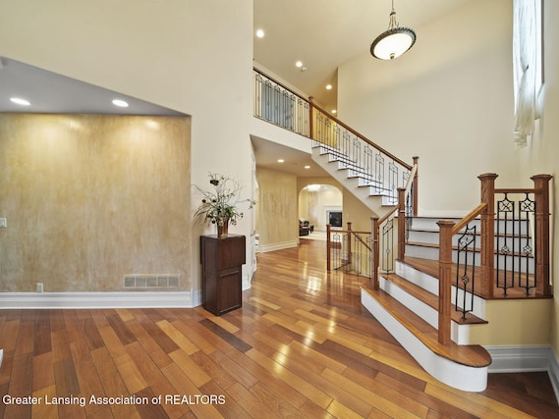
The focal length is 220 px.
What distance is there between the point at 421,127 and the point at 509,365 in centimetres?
483

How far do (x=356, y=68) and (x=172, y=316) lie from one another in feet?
24.4

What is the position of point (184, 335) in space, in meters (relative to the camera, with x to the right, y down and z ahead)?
(-1.07, 1.42, 2.47)

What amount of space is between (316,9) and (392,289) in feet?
19.7

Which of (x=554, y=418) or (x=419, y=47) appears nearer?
(x=554, y=418)

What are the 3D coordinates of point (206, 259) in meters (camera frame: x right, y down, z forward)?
(-1.02, 0.71, 3.09)

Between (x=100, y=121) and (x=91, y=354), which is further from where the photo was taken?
(x=100, y=121)

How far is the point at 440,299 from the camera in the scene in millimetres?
1886

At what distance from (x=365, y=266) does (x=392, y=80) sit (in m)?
4.97

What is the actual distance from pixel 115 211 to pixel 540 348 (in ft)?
16.6

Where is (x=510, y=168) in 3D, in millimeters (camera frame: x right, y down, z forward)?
(4325, -775, 3884)

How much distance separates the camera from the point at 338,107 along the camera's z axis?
6.59 m

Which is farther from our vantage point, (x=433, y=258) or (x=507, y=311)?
(x=433, y=258)

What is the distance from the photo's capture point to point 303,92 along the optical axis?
8196mm

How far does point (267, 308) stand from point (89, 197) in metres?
2.99

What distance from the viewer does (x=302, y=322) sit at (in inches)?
106

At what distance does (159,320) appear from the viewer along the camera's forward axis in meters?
2.80

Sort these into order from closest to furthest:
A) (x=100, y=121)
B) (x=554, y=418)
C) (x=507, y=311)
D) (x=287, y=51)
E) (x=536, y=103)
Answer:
(x=554, y=418), (x=507, y=311), (x=536, y=103), (x=100, y=121), (x=287, y=51)

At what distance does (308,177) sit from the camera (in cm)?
889

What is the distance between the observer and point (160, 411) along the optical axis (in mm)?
1532

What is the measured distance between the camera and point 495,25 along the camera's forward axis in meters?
4.08

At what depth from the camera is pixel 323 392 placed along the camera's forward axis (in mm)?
1642

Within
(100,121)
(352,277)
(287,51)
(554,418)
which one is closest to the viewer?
(554,418)
